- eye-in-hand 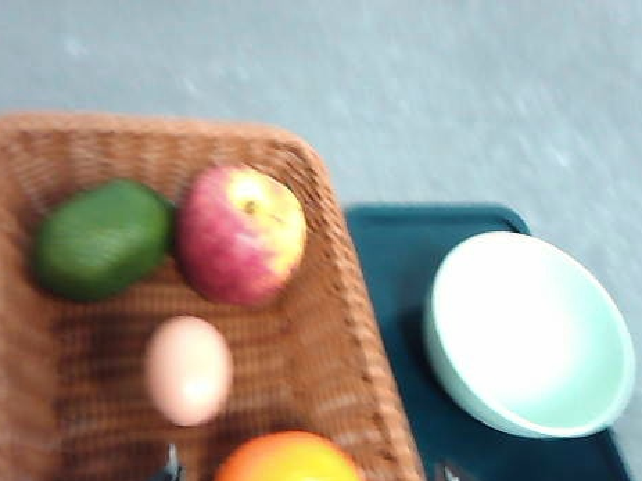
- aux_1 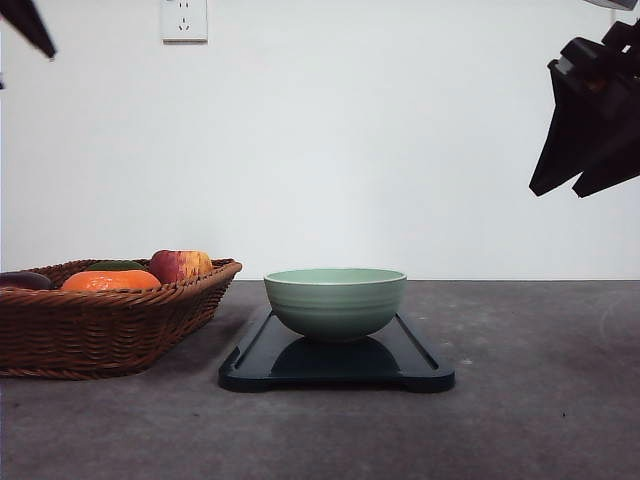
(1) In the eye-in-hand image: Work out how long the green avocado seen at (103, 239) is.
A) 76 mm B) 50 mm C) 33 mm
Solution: A) 76 mm
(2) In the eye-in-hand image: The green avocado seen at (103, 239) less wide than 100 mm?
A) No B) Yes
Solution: B) Yes
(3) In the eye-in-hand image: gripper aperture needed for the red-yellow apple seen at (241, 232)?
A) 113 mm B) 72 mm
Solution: B) 72 mm
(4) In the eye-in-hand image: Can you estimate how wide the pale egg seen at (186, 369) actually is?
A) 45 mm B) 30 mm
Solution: A) 45 mm
